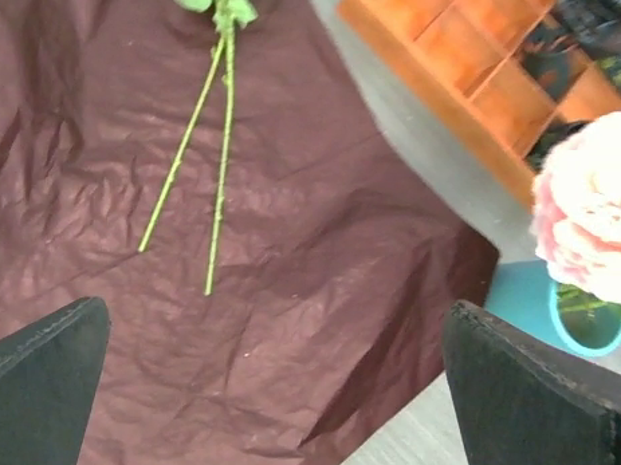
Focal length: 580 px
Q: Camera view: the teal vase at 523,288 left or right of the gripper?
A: right
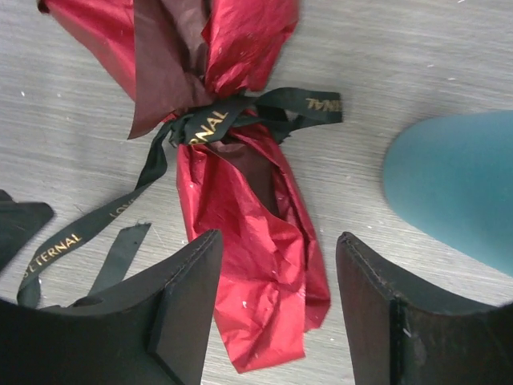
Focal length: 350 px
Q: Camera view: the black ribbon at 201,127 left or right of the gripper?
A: left
